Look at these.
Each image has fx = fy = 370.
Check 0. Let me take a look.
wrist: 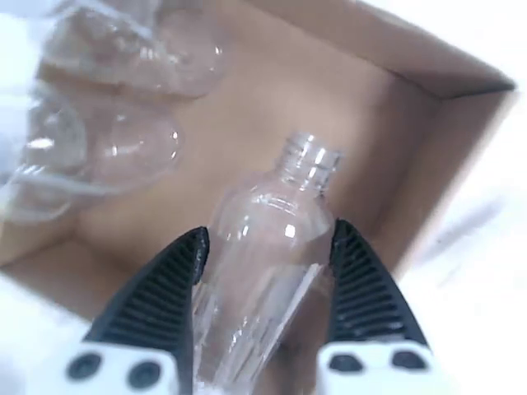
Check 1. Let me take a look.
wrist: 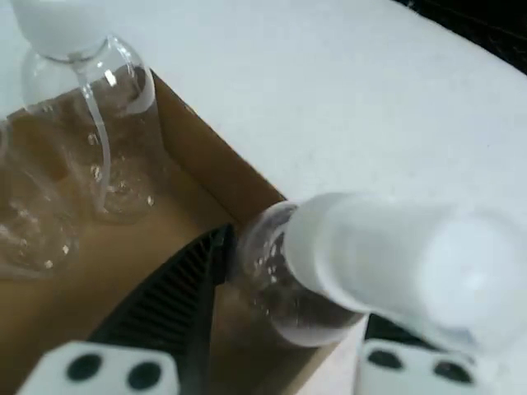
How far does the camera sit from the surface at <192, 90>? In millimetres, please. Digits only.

212

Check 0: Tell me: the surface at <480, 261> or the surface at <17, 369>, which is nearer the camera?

surface at <480, 261>

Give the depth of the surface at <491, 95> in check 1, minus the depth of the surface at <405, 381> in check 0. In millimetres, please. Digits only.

165

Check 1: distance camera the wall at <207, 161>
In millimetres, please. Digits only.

169

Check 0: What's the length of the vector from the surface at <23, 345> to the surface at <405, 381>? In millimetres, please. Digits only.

264

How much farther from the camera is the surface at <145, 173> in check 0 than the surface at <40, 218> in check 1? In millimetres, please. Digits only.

38

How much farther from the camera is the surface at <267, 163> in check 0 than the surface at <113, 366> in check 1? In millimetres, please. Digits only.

125

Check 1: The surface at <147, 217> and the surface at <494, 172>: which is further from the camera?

surface at <494, 172>

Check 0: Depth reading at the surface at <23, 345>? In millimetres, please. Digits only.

249

